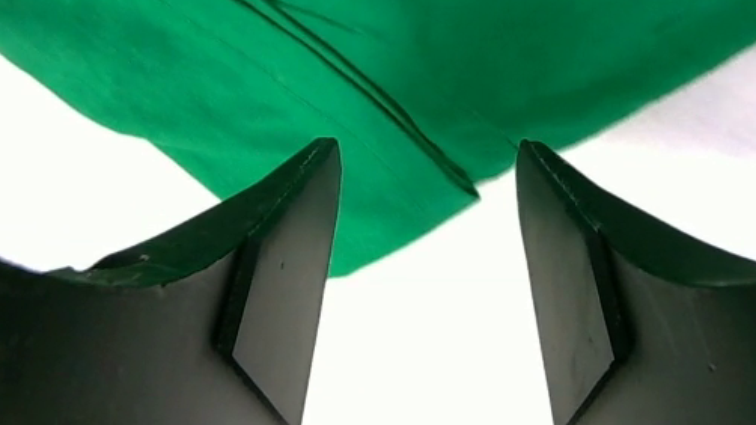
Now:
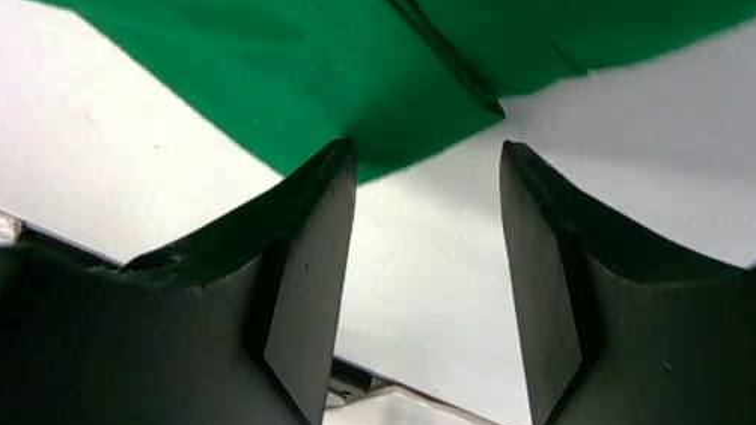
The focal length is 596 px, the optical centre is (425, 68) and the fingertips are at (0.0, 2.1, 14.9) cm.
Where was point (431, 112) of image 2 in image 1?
[423, 198]
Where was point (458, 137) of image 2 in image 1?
[444, 217]
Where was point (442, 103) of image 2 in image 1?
[430, 188]
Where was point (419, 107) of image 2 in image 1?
[414, 196]
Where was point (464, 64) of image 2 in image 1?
[447, 159]
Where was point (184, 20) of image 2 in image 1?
[237, 142]
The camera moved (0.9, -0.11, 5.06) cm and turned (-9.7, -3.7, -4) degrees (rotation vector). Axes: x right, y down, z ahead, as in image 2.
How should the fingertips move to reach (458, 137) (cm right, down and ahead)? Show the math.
Same point in image 1: (444, 217)
Lens distortion: small
Corrected for the turn = (444, 217) rotated by (9.7, 3.7, 4) degrees = (475, 116)
Parallax in y = 116 - 137 = -21 px
Pixels from centre = 116 - 68 = 48 px
Depth = (focal length × move down - pixels from centre × move ahead) / parallax = (596 × (-0.11) - 48 × 5.06) / (-21) = (-65.56 - 242.88) / (-21) = -308.44 / (-21) = 14.7 cm
Right of the camera = (x - centre x) × depth / focal length = (458 - 425) × 14.7 / 596 = 0.8 cm
Down from the camera = (y - centre y) × depth / focal length = (137 - 68) × 14.7 / 596 = 1.7 cm
From the fingertips = (right, down, depth) - fingertips = (0.8, 1.7, 14.7) - (0.0, 2.1, 14.9) = (0.8, -0.4, -0.2) cm
If I closed now, would that point be between the fingertips? yes
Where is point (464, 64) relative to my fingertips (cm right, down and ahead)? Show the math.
Same point in image 1: (447, 159)
Lens distortion: small
Corrected for the turn = (447, 159) rotated by (9.7, 3.7, 4) degrees = (482, 60)
Parallax in x = 482 - 464 = 18 px
Pixels from centre = 482 - 425 = 57 px
Depth = (focal length × move right - pixels from centre × move ahead) / parallax = (596 × 0.9 - 57 × 5.06) / 18 = (536.4 - 288.42) / 18 = 247.98 / 18 = 13.8 cm
Right of the camera = (x - centre x) × depth / focal length = (464 - 425) × 13.8 / 596 = 0.9 cm
Down from the camera = (y - centre y) × depth / focal length = (64 - 68) × 13.8 / 596 = -0.1 cm
From the fingertips = (right, down, depth) - fingertips = (0.9, -0.1, 13.8) - (0.0, 2.1, 14.9) = (0.9, -2.2, -1.1) cm
If I closed now, would that point be between the fingertips? no
